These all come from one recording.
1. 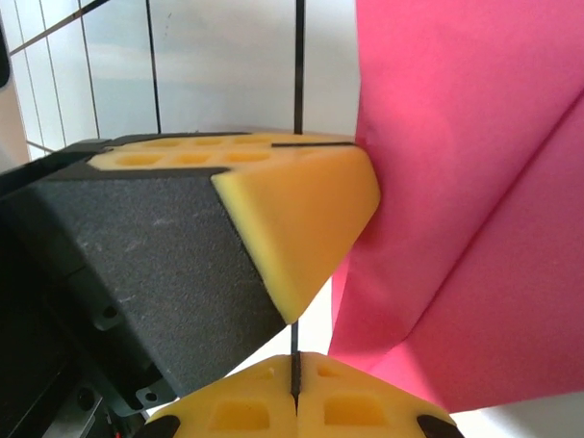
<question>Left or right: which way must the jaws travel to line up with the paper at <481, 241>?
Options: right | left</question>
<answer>right</answer>
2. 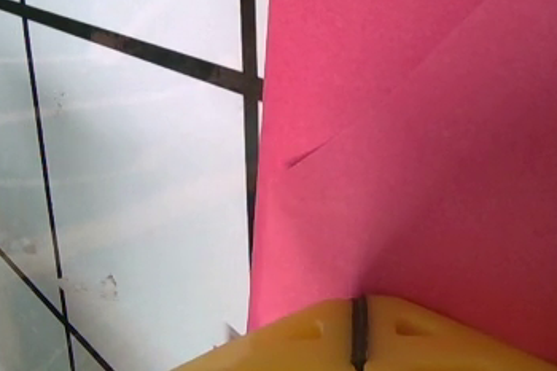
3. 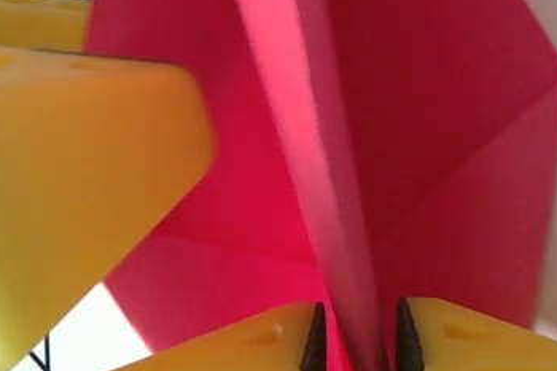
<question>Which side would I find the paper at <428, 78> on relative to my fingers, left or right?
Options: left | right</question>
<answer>right</answer>
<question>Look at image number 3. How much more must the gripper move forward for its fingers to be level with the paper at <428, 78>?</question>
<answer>0.023 metres</answer>
